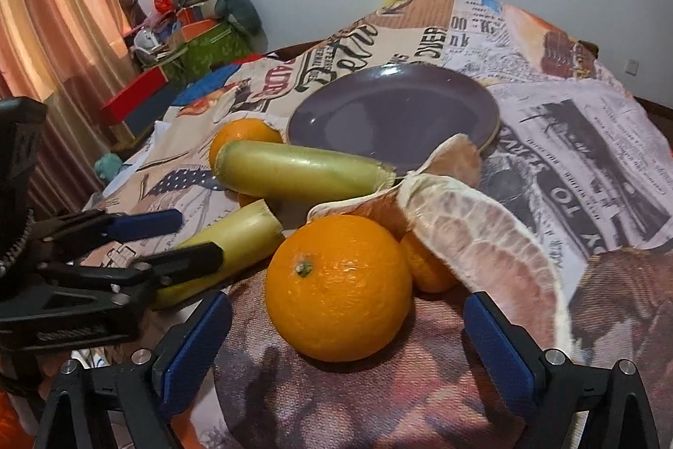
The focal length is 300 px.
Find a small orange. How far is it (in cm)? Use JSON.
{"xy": [337, 281], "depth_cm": 10.7}
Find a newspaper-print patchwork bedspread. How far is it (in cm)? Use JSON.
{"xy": [408, 436], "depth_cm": 9.3}
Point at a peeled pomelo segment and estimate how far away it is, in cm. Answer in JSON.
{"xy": [472, 234], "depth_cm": 11.9}
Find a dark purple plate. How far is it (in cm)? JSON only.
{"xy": [387, 113], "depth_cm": 27.1}
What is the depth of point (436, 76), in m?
0.278
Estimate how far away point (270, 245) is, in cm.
17.4
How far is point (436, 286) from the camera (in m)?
0.135
